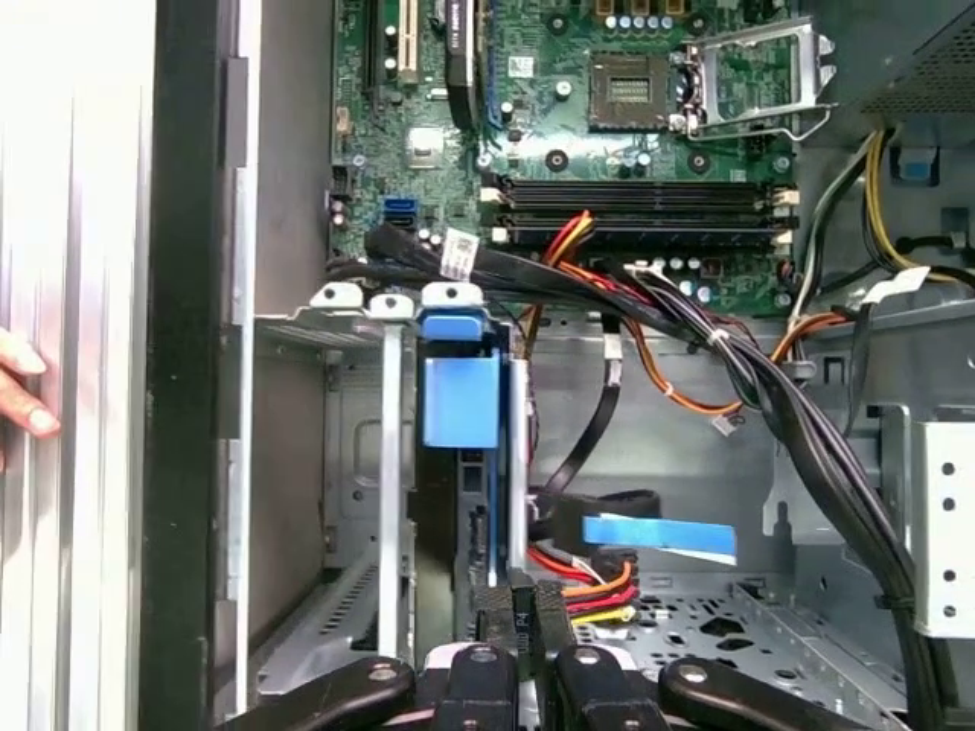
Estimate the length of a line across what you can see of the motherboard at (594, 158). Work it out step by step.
Real size ~ 24.2 cm
Endpoints: (332, 158), (792, 158)
Size in the image = 792 - 332 = 460 px
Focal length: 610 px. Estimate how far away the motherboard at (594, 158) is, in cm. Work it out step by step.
Distance = focal length * real size / size in the image = 610 * 24.2 / 460 = 32.1 cm
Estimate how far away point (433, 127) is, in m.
0.320
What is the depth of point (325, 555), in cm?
32.3
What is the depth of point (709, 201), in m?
0.311
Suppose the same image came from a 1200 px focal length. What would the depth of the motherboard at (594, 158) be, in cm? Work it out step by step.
Distance = focal length * real size / size in the image = 1200 * 24.2 / 460 = 63.1 cm
